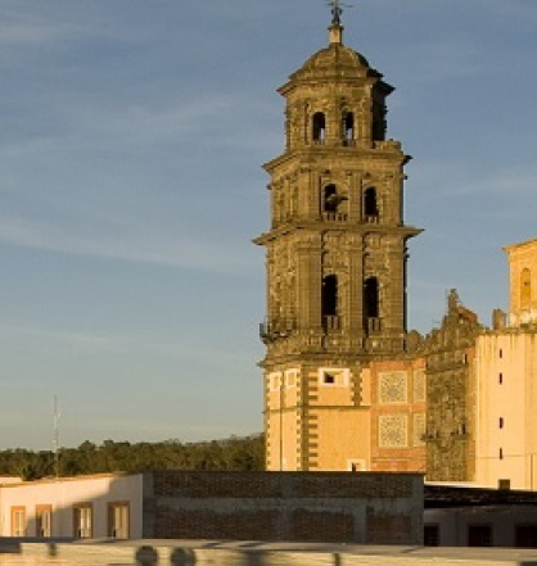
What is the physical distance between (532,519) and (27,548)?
36.9 meters

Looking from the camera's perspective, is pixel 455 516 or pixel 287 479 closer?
pixel 287 479

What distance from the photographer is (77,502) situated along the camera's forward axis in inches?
2620

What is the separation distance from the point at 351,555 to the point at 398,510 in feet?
103

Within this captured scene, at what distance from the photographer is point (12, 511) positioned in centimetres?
7451

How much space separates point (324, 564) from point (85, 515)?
34.6 metres

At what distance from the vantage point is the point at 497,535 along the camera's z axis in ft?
252

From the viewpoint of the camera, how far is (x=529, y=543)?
77019mm

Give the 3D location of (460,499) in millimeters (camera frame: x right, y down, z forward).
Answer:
(7479, 8454, 72368)

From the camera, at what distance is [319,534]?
2448 inches

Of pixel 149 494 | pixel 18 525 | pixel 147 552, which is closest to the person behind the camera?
pixel 147 552

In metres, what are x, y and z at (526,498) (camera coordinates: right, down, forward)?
(10.19, 8.53, 73.50)

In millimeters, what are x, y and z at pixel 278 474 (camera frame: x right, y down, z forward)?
(322, 6390, 62047)

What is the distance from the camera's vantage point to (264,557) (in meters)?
34.8

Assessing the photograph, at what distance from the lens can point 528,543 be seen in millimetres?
77019

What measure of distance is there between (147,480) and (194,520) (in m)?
2.09

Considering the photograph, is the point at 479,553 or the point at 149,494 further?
the point at 149,494

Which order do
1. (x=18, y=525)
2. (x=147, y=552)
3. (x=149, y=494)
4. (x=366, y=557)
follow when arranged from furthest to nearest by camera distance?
(x=18, y=525), (x=149, y=494), (x=147, y=552), (x=366, y=557)

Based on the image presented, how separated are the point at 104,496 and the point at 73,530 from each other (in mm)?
3551

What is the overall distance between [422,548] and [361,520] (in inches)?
1041

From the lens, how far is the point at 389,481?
209ft

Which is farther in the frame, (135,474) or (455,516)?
(455,516)

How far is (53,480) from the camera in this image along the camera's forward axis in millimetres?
69605
